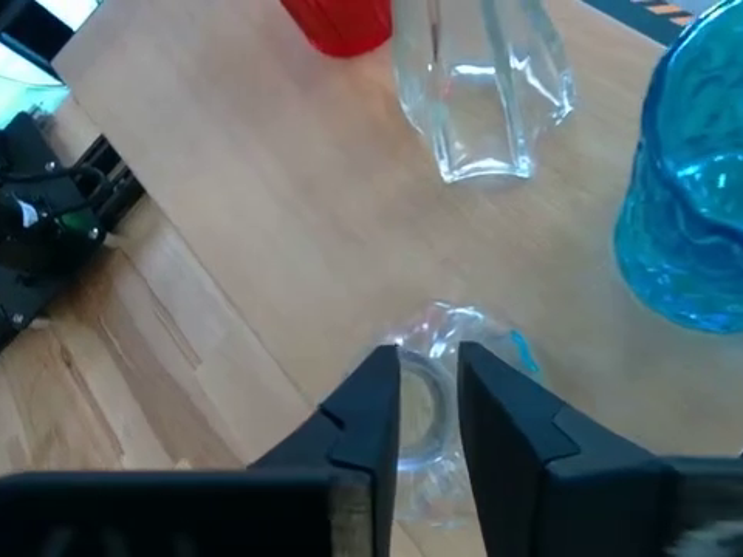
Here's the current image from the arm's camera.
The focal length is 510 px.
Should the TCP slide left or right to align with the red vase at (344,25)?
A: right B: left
B
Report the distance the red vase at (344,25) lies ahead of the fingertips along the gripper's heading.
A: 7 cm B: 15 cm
B
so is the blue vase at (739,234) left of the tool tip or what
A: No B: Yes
A
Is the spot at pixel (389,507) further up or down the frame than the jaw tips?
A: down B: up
A
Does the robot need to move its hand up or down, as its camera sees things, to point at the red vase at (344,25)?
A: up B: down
A
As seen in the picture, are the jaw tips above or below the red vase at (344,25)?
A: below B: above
A
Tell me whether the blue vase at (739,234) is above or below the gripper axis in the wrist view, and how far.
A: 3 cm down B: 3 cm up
B
